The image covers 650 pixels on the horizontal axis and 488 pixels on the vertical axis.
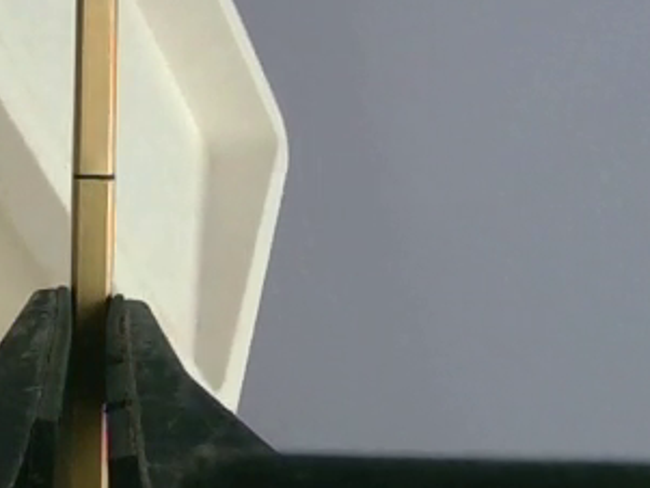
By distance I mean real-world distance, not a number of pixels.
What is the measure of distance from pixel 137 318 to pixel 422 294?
1.447 ft

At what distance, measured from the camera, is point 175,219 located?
41.0 cm

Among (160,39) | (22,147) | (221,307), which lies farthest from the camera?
(160,39)

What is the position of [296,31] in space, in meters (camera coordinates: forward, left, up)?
(0.595, 0.019, 0.134)

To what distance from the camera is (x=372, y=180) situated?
1.894ft

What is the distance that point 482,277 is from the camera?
560 mm

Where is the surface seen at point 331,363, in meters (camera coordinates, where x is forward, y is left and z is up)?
(0.570, -0.001, -0.071)

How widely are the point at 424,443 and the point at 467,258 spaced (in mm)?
108

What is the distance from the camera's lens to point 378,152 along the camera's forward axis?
57.8 cm

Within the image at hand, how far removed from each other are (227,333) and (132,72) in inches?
4.87

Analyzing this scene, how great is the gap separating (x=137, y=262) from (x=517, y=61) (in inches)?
11.71

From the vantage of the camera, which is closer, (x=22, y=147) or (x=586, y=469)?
(x=586, y=469)

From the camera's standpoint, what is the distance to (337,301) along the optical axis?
573 mm

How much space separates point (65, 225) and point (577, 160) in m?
0.355

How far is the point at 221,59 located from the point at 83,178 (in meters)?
0.324

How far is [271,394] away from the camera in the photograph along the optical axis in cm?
57.4

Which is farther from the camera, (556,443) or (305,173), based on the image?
(305,173)

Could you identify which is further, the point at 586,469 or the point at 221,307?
the point at 221,307

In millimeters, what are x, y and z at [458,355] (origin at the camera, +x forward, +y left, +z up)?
(558, -71, -62)

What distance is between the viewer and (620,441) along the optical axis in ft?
1.769

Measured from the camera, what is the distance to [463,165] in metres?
0.568

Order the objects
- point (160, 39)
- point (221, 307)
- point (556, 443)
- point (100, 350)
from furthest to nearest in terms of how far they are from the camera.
point (556, 443)
point (160, 39)
point (221, 307)
point (100, 350)

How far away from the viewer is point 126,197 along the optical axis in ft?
1.202
